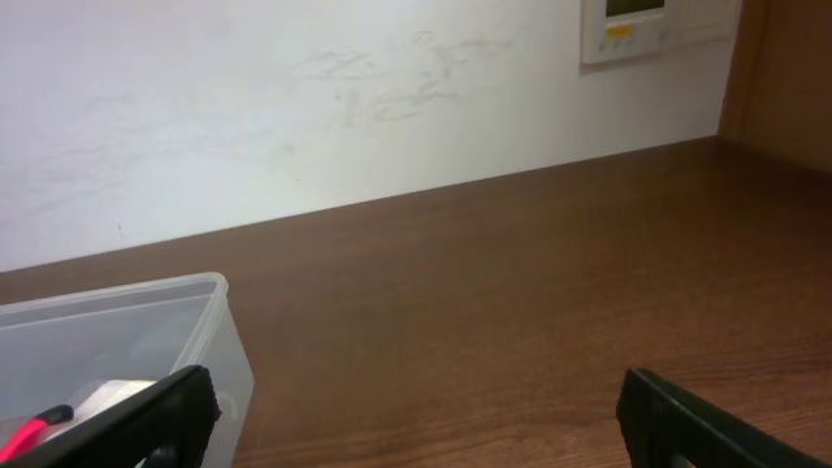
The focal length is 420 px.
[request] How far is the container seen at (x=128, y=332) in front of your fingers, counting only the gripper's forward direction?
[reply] In the pointing direction, the distance still to close between the jaws and the container seen at (x=128, y=332) is 17.8 cm.
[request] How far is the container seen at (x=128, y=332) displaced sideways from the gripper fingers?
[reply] To line the gripper up with the container seen at (x=128, y=332), it needs to move 21.2 cm left.
